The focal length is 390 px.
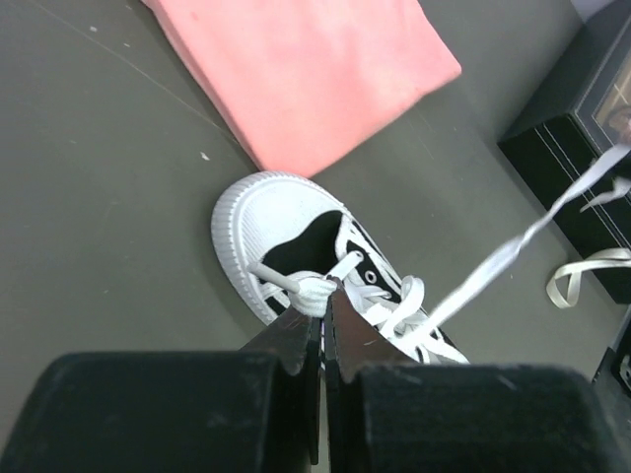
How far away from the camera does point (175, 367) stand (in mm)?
34

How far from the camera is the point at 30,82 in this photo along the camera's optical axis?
22.7 centimetres

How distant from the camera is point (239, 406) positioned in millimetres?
31

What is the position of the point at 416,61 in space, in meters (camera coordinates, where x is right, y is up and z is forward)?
(0.086, 0.157, 0.343)

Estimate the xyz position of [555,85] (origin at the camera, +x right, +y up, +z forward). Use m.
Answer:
(0.263, 0.170, 0.425)

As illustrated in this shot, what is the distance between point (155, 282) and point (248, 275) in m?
0.060

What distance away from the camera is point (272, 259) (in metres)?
0.231

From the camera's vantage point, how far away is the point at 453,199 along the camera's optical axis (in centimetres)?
36.4

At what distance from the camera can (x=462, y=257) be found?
0.356 m

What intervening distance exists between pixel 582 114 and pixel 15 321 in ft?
1.489

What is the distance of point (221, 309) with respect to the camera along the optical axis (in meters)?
0.252

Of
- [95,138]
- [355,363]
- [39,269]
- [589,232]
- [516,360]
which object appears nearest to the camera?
[355,363]

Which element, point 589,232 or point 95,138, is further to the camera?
point 589,232

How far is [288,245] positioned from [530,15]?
0.482 m

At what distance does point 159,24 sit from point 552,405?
31.7 centimetres

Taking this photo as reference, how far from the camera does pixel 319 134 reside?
0.966ft

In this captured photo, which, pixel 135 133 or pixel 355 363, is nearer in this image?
pixel 355 363
